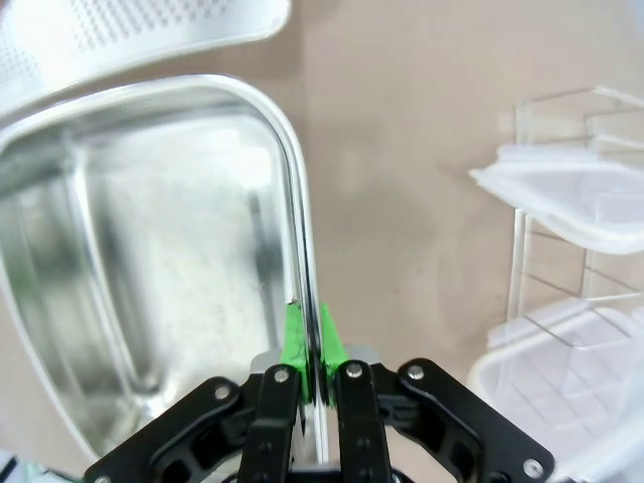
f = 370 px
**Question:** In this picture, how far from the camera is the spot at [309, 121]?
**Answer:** 28.2 centimetres

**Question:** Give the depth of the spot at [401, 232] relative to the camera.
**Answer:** 29.3 centimetres

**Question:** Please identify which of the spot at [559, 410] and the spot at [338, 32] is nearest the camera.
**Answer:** the spot at [338, 32]

